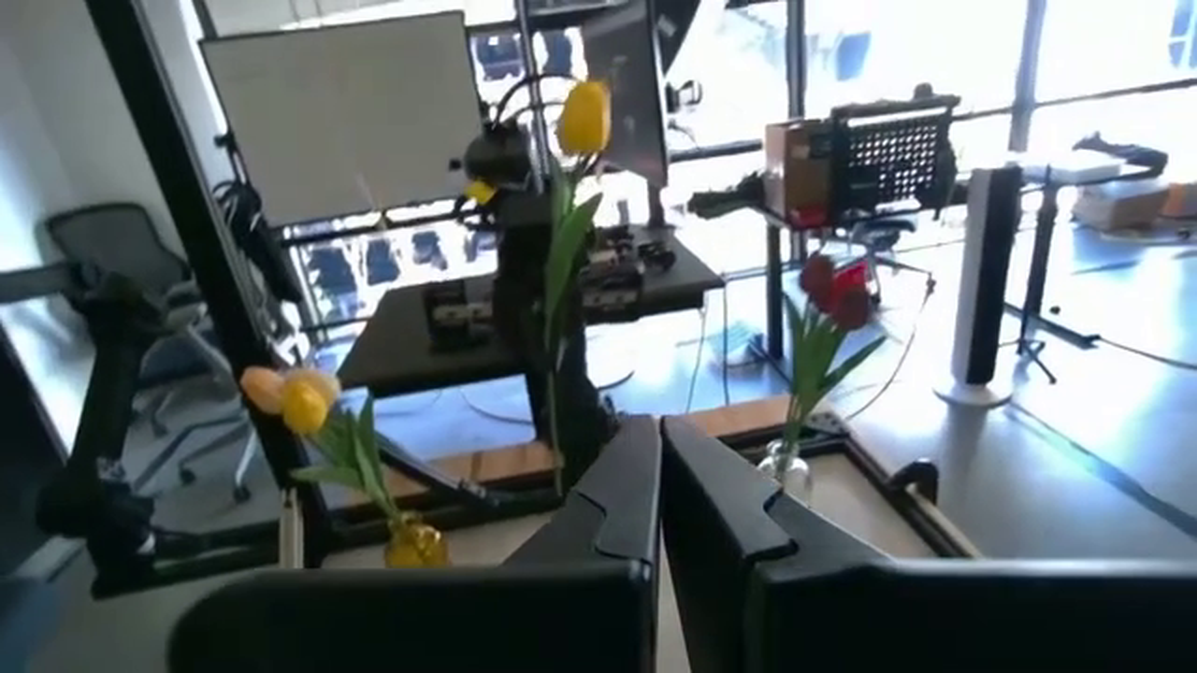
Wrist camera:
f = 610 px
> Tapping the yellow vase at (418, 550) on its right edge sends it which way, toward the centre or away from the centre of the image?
away from the centre
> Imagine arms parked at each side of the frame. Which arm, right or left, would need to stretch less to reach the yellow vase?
left
